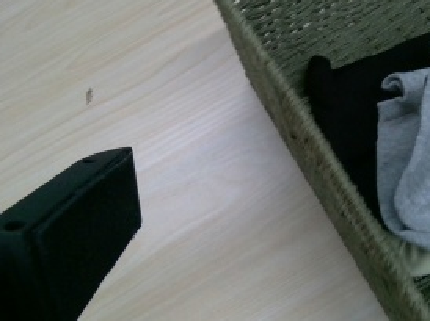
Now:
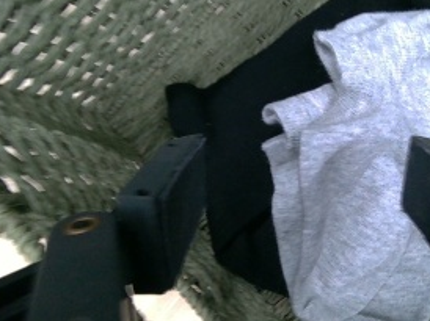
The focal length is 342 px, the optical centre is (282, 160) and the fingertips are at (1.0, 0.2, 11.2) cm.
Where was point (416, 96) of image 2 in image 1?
out of view
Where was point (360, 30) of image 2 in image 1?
out of view
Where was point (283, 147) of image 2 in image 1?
[396, 103]
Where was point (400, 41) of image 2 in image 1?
out of view
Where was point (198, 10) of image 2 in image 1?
[339, 19]
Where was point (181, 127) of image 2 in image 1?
[314, 89]
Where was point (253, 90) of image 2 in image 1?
[369, 74]
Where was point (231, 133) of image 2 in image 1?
[349, 99]
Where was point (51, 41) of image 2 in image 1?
[271, 0]
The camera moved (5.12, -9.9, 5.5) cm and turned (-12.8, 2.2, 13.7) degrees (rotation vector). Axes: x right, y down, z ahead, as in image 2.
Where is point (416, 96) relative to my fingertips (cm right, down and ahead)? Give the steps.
In image 1: out of view, so can't triangulate
Estimated depth: about 15.2 cm
Right of the camera = (x - centre x) * depth / focal length = (416 - 282) * 15.2 / 342 = 6.0 cm
Down from the camera = (y - centre y) * depth / focal length = (96 - 160) * 15.2 / 342 = -2.8 cm
From the fingertips = (right, down, depth) - fingertips = (6.0, -2.8, 15.2) - (1.0, 0.2, 11.2) = (5.0, -3.0, 4.0) cm
If I closed now, would that point be between the fingertips? no
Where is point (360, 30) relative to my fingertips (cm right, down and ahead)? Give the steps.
In image 1: out of view, so can't triangulate
Estimated depth: about 15.0 cm
Right of the camera = (x - centre x) * depth / focal length = (360 - 282) * 15.0 / 342 = 3.4 cm
Down from the camera = (y - centre y) * depth / focal length = (30 - 160) * 15.0 / 342 = -5.7 cm
From the fingertips = (right, down, depth) - fingertips = (3.4, -5.7, 15.0) - (1.0, 0.2, 11.2) = (2.4, -5.9, 3.8) cm
If I closed now, would that point be between the fingertips? no
